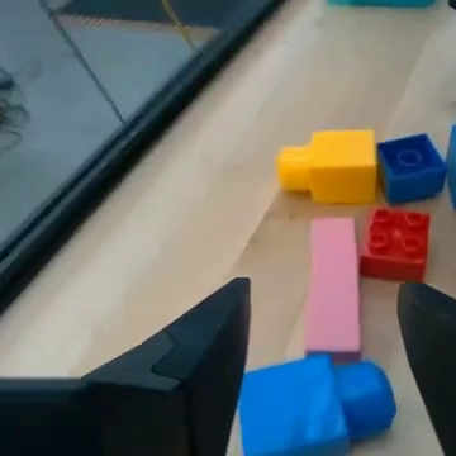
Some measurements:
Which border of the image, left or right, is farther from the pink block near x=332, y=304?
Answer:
left
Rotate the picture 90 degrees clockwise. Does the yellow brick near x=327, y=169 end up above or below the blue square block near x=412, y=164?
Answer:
above
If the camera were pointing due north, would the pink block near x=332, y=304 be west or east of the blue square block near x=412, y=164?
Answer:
west
